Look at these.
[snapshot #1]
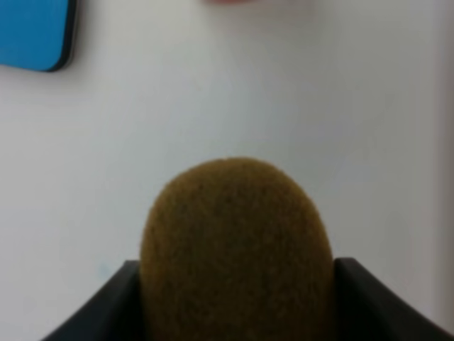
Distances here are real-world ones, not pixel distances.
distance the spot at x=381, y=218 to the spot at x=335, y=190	3cm.
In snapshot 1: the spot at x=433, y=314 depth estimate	25cm.
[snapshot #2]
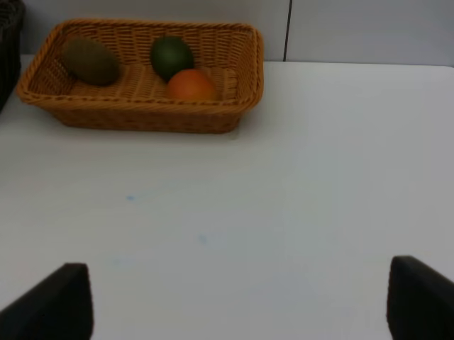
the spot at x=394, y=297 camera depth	11cm.
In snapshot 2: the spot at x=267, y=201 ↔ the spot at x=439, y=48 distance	38cm.
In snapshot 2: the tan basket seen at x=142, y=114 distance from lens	52cm.
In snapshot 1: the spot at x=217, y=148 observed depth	21cm.
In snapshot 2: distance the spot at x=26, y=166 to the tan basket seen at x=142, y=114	15cm.
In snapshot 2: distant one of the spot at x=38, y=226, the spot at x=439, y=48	The spot at x=439, y=48.
